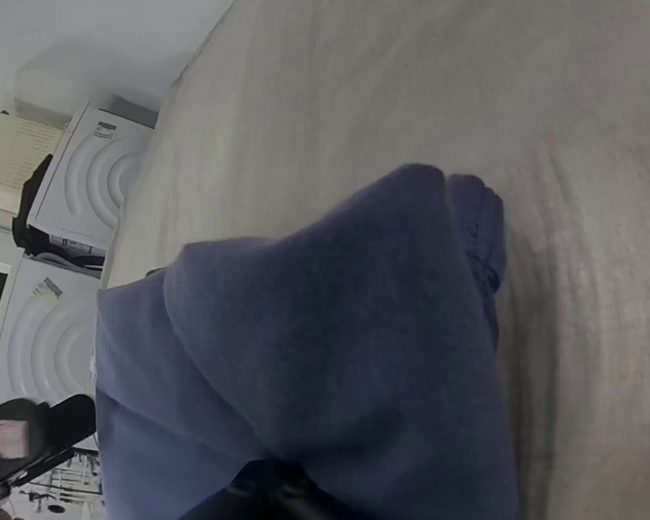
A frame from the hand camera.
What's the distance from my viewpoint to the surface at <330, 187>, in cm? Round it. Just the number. 14
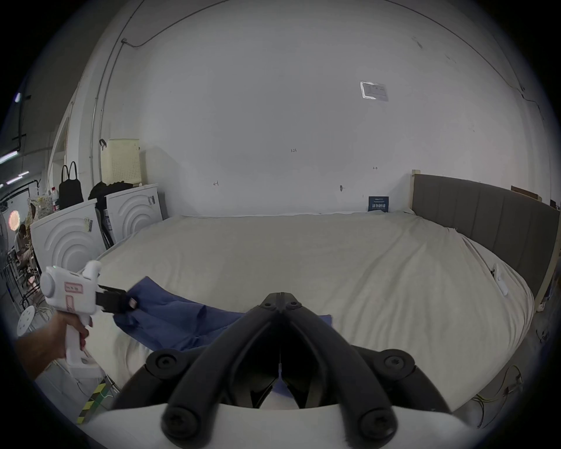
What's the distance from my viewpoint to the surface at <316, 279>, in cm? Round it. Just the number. 45
